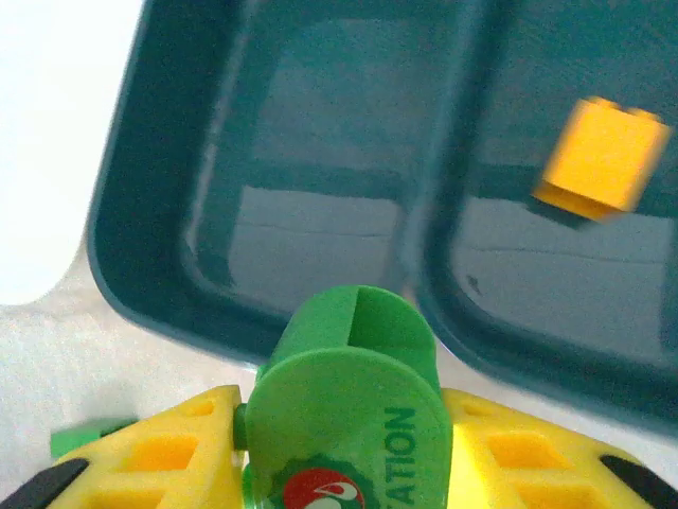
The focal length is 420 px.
point x=408, y=353 camera distance (centimeters)	9.5
nearest pick (the teal tub at x=170, y=277, point x=416, y=442)	point x=416, y=442
depth reading for point x=16, y=449 (centimeters)	29.8
closer one (point x=287, y=141, point x=517, y=155)	point x=517, y=155
the teal tub at x=170, y=277 / point x=517, y=155 distance (centimeters)	20.8
